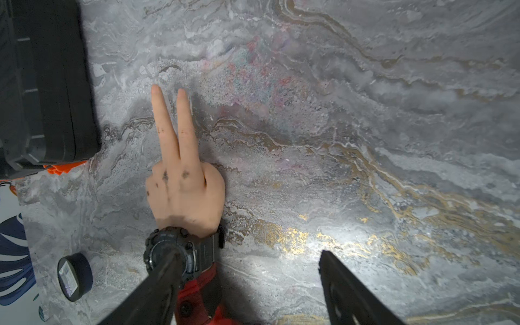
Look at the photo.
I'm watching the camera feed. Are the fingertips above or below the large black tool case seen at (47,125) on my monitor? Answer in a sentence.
The fingertips appear below the large black tool case seen at (47,125) in the image.
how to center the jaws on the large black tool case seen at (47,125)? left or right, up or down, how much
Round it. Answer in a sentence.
To point right at the large black tool case seen at (47,125), I need to shift 29cm to the left and 1cm up.
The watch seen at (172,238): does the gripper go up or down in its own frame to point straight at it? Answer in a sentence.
In gripper coordinates, the vertical direction toward the watch seen at (172,238) is down.
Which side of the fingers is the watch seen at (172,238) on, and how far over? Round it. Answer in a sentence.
Seen from the wrist camera, the watch seen at (172,238) is offset from the fingertips by 8cm to the left.
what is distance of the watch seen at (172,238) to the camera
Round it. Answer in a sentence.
Looking through the camera, the watch seen at (172,238) is about 18cm away.
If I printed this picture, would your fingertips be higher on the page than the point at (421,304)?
Yes.
